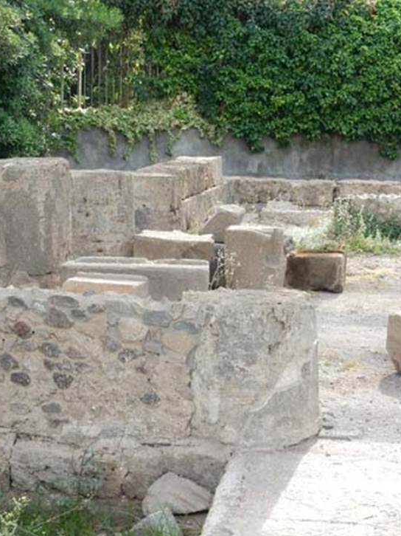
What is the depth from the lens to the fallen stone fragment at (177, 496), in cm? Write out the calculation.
Edge pixels: (144, 495), (212, 495)
True size across the line of sight ≈ 32.9 cm
Apparent size = 212 − 144 = 68 px
Focal length ≈ 1180 px
Distance = focal length × true size / apparent size = 1180 × 32.9 / 68 = 570.9 cm
